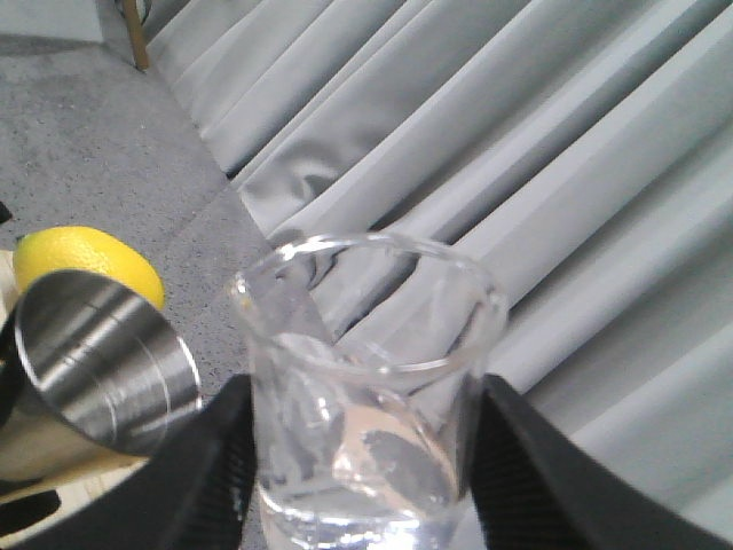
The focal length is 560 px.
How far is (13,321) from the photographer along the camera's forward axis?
0.375 ft

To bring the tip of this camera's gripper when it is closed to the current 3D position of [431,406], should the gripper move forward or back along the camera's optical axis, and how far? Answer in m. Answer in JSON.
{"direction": "back", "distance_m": 0.020}

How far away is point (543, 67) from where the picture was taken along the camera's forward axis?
2.153ft

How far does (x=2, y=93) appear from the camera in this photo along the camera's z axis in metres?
0.508

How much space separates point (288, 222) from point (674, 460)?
50.7 centimetres

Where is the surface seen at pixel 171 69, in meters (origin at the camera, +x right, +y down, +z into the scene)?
(-0.322, -0.312, 0.912)

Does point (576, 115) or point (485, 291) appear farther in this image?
point (576, 115)

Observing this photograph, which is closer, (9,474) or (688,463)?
(9,474)

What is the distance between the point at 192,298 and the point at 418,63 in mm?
416

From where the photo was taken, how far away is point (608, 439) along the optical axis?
0.527 m

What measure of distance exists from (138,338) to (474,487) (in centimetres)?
8.9

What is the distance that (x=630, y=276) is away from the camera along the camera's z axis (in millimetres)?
544

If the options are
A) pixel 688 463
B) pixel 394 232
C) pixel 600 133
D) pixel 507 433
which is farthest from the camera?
pixel 394 232

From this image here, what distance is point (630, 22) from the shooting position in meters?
0.625

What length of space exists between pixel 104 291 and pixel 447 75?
2.194 ft

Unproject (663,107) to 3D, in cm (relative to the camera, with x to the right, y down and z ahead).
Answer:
(28.5, -15.2, 55.1)

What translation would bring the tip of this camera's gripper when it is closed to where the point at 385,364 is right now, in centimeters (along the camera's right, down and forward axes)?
(0.3, -0.7, 1.9)

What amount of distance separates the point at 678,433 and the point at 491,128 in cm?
38.4

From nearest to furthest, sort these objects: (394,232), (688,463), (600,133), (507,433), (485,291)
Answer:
(507,433)
(485,291)
(688,463)
(600,133)
(394,232)

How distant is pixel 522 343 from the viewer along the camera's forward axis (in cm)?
59.1

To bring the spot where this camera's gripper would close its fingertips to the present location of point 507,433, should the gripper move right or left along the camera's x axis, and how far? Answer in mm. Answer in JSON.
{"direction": "right", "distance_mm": 22}

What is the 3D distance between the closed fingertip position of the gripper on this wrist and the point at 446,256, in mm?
37

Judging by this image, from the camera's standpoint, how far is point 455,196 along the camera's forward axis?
2.107ft

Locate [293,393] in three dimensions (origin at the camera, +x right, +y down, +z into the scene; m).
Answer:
(-0.012, 0.021, 0.090)

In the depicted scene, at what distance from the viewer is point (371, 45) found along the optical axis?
0.720 metres

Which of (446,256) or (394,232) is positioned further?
(394,232)

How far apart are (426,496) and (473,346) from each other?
0.029 m
